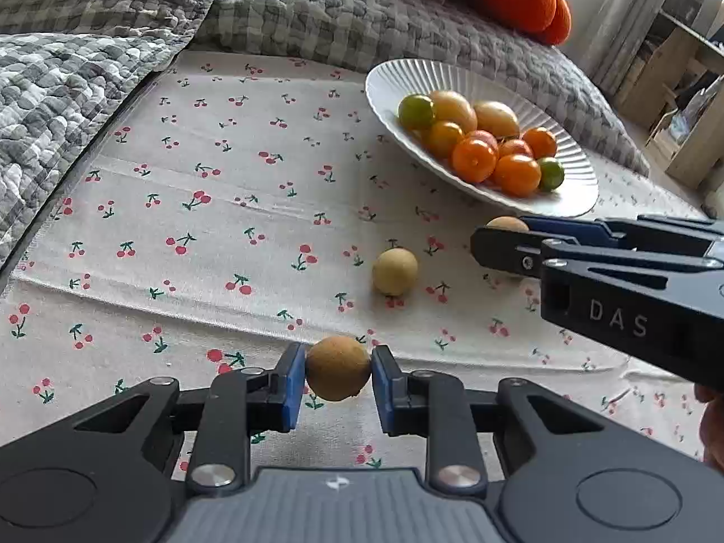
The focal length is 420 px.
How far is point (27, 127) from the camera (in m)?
0.195
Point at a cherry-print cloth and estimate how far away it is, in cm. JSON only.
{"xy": [230, 217], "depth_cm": 24.1}
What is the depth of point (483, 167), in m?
0.263
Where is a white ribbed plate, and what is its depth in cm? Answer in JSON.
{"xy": [391, 81], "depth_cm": 32.8}
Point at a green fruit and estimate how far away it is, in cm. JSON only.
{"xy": [416, 109], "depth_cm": 28.7}
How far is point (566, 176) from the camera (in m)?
0.315
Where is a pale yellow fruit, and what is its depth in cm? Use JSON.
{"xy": [338, 366], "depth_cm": 14.0}
